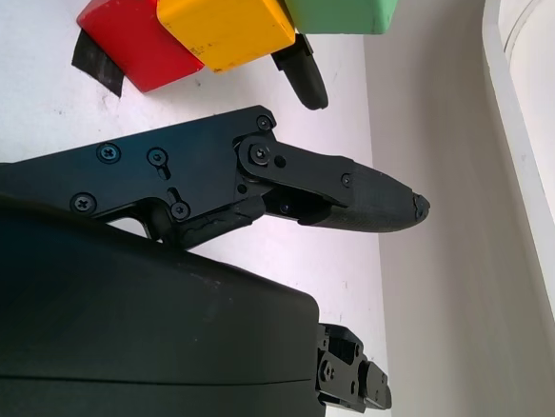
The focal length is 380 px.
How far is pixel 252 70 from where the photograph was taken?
359 mm

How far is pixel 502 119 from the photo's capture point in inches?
29.98

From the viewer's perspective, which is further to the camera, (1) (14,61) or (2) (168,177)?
(1) (14,61)

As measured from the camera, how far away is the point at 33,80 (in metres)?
0.167

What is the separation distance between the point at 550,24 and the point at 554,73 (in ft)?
0.561

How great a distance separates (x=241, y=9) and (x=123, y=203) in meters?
0.128

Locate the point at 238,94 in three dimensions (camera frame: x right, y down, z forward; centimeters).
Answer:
(-3.4, -10.0, 32.8)

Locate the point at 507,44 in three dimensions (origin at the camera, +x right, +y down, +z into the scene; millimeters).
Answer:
(639, -456, 1009)

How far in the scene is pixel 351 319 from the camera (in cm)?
48.6

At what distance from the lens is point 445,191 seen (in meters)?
0.901

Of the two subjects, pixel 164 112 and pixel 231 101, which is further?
pixel 231 101

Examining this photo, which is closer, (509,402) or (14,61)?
(14,61)

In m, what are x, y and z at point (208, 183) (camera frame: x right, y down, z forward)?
(-0.016, -0.006, 0.085)

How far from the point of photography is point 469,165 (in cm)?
90.2

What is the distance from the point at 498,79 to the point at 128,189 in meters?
0.933

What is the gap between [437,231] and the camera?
87.2 cm

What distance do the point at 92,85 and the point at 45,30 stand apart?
0.098 feet

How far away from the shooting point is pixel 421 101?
3.310ft

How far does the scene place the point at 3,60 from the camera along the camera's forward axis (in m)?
0.157

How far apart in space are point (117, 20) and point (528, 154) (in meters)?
0.771

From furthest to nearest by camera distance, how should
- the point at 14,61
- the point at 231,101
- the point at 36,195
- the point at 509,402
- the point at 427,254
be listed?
the point at 427,254 → the point at 509,402 → the point at 231,101 → the point at 14,61 → the point at 36,195

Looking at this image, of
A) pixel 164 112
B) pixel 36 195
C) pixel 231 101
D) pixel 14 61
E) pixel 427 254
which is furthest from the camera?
pixel 427 254

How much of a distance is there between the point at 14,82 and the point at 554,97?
1.104 meters
